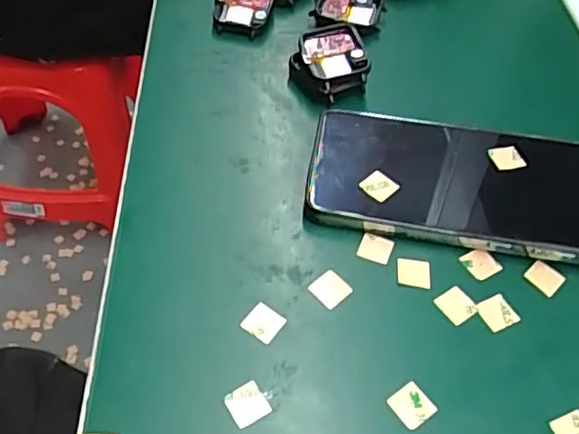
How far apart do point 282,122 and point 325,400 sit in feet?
0.554

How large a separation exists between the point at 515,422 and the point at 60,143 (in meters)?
1.214

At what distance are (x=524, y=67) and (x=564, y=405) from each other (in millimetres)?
256

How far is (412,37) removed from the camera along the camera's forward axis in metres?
0.423

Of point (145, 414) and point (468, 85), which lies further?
point (468, 85)

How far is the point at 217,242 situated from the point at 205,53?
15.3 cm

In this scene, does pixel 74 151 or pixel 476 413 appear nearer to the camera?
pixel 476 413

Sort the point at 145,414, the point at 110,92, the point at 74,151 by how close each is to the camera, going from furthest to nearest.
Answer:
the point at 74,151
the point at 110,92
the point at 145,414

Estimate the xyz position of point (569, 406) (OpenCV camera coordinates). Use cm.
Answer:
(11.8, 8.0, 26.1)

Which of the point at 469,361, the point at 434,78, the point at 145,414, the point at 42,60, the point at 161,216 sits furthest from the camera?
the point at 42,60

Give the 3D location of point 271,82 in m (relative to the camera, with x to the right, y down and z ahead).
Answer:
(-0.011, -0.084, 0.375)

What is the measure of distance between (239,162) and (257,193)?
23 millimetres

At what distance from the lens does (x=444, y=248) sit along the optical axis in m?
0.306

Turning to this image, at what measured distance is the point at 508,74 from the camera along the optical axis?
1.400 feet

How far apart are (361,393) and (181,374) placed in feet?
0.252

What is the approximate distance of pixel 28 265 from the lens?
3.597 ft

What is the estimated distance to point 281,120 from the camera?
356 millimetres

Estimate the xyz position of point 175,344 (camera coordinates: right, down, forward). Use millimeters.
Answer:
(-50, 56, 261)

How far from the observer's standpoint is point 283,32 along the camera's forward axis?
40.9cm

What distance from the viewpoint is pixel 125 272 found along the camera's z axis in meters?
0.281

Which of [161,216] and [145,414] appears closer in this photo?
[145,414]

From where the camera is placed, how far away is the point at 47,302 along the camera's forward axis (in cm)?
105.3

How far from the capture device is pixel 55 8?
0.756 metres
